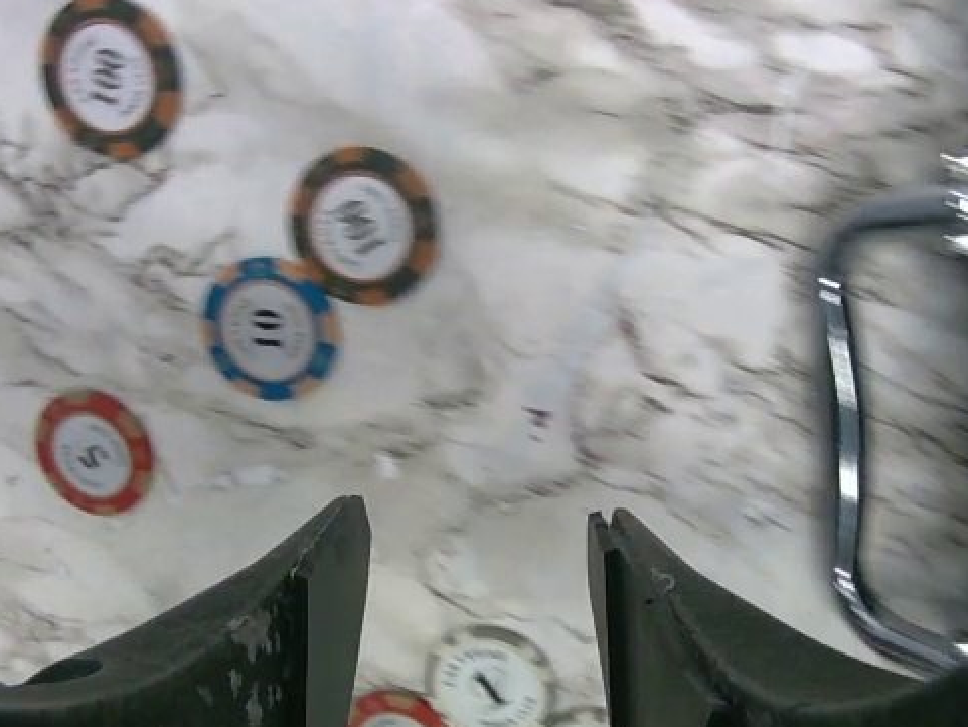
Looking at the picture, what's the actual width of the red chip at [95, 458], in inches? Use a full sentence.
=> The real-world width of the red chip at [95, 458] is close to 1.6 inches.
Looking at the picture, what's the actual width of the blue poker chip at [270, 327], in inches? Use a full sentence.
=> The real-world width of the blue poker chip at [270, 327] is close to 1.6 inches.
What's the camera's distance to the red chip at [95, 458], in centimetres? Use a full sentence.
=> Looking through the camera, the red chip at [95, 458] is about 24.1 centimetres away.
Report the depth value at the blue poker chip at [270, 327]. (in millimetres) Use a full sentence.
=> The blue poker chip at [270, 327] has a depth from the camera of 219 millimetres.
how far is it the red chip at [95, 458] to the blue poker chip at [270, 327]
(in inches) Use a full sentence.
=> The red chip at [95, 458] and the blue poker chip at [270, 327] sit about 3.0 inches from each other.
